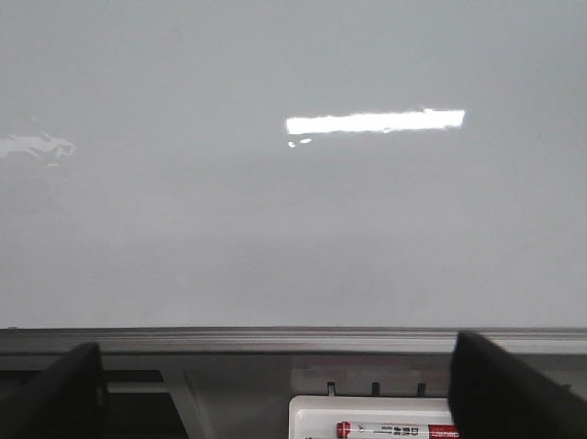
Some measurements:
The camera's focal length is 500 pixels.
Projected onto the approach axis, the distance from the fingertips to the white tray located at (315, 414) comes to 27.5 cm.
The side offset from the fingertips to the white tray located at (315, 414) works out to 3.6 cm right.
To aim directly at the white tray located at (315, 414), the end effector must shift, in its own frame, down.
